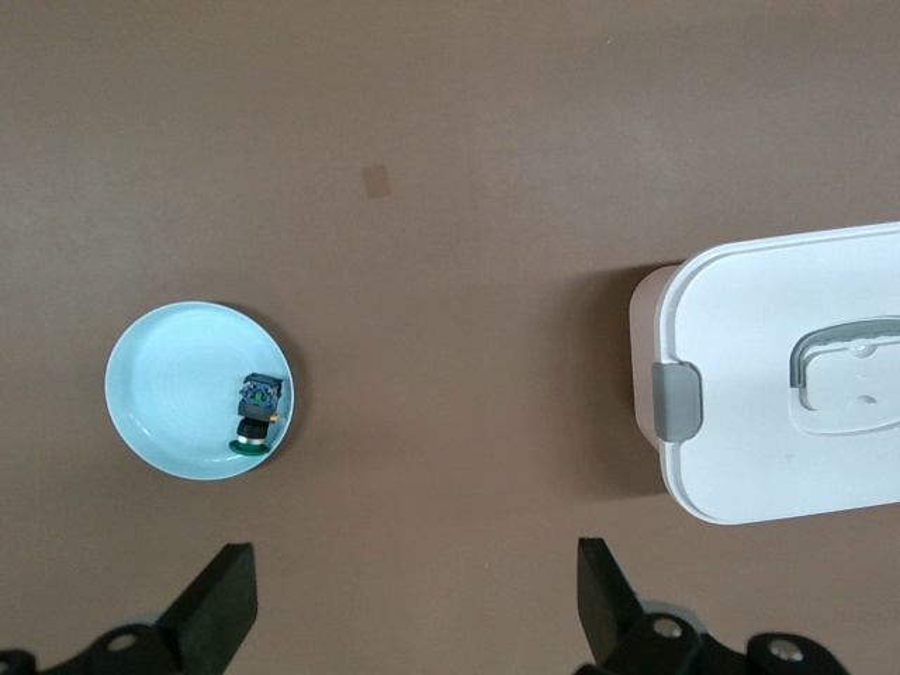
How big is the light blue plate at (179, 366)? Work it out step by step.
Physical size ≈ 18.4 cm
Opposite edges: (106, 390), (291, 390)
Apparent size = 291 - 106 = 185 px
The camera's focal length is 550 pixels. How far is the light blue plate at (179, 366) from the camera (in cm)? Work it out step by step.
Distance = focal length · physical size / apparent size = 550 · 18.4 / 185 = 54.7 cm
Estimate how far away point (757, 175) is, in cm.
56.3
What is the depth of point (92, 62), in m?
0.509
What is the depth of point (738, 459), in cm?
44.9
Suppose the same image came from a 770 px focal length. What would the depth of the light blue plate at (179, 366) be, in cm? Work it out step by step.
Distance = focal length · physical size / apparent size = 770 · 18.4 / 185 = 76.6 cm
